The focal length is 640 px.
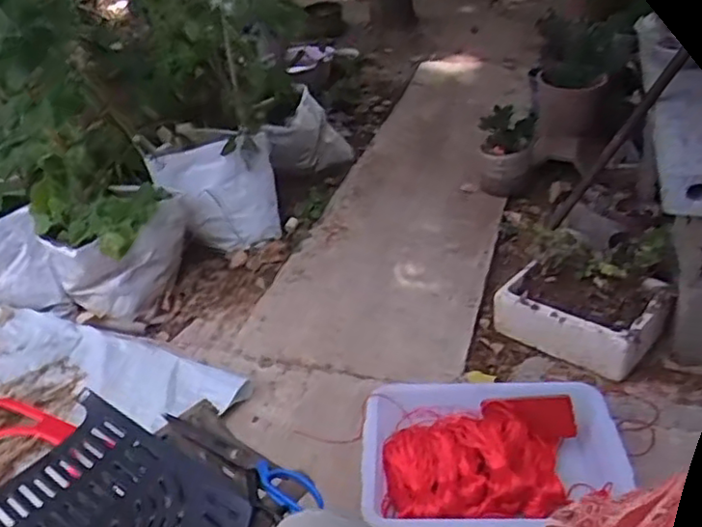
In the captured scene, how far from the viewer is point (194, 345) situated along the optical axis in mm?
1499

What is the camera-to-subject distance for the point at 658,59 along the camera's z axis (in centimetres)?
140.5

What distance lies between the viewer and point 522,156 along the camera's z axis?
1.846m

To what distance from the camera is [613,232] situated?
157.5 cm

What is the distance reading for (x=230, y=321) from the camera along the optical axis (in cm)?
158.4

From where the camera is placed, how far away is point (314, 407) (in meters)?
1.323

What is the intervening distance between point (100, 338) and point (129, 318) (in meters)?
0.113

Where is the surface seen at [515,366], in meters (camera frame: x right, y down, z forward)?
(0.356, 0.222, 1.395)

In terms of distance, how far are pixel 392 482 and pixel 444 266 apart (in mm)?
694

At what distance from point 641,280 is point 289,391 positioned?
0.784 m

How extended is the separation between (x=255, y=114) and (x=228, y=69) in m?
0.282

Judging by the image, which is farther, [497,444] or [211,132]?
[211,132]

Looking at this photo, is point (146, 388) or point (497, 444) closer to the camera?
point (497, 444)

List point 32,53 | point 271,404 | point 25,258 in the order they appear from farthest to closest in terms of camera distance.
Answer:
point 25,258 → point 32,53 → point 271,404

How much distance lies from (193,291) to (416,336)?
0.609 metres

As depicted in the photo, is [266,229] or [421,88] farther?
[421,88]

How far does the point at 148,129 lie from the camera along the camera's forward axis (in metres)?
1.769

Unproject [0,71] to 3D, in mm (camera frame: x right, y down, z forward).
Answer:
(-825, -450, 1515)

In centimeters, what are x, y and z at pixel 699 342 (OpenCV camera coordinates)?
(70.9, 16.0, 131.1)

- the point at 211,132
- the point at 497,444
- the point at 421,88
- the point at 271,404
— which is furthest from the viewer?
the point at 421,88

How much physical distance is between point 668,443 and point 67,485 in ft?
3.296

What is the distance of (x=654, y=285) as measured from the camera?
4.464 feet

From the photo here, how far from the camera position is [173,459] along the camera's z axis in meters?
0.896
